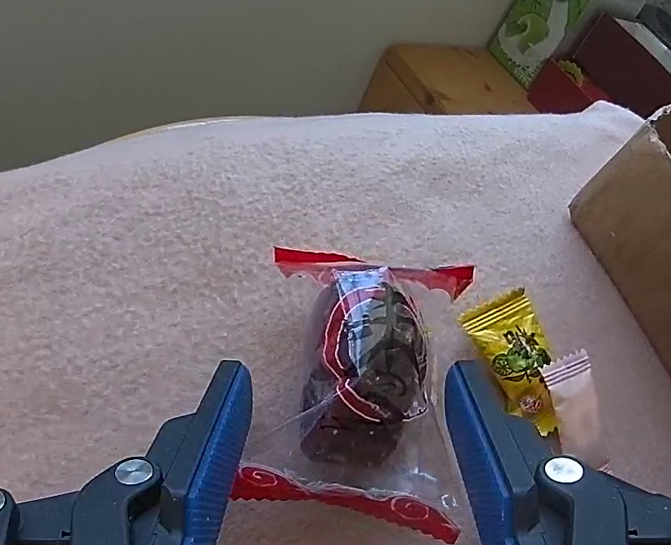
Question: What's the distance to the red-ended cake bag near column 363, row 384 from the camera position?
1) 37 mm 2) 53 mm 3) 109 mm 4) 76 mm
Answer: 3) 109 mm

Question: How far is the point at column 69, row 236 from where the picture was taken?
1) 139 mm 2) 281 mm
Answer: 1) 139 mm

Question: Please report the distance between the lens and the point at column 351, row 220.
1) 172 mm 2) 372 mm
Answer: 1) 172 mm

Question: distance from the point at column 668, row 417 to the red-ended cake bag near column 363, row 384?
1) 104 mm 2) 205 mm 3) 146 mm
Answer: 3) 146 mm

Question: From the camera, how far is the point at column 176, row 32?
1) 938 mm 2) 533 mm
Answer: 2) 533 mm

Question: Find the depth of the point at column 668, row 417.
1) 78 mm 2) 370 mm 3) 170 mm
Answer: 3) 170 mm

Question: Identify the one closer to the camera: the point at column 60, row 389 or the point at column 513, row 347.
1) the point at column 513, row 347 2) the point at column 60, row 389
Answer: 2) the point at column 60, row 389

